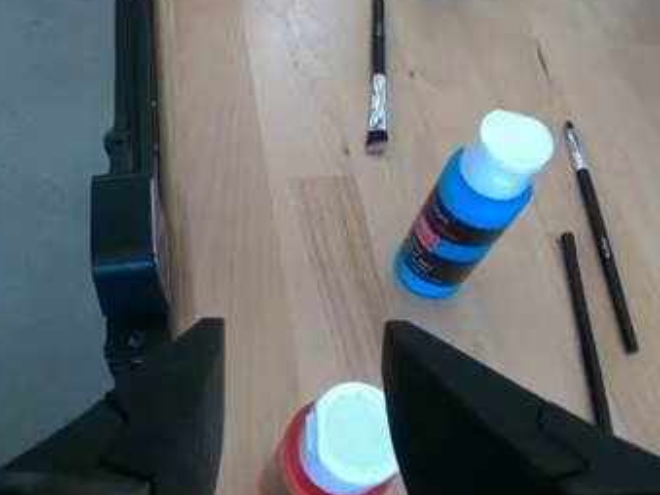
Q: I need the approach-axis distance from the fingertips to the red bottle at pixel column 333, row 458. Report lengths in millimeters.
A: 35
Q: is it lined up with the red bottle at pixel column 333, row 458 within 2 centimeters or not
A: Nope
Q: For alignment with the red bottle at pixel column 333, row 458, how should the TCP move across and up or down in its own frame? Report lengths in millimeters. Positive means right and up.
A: 10, -53
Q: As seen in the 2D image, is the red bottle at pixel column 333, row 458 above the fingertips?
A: Nope
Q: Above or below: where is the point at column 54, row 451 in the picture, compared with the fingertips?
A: Below
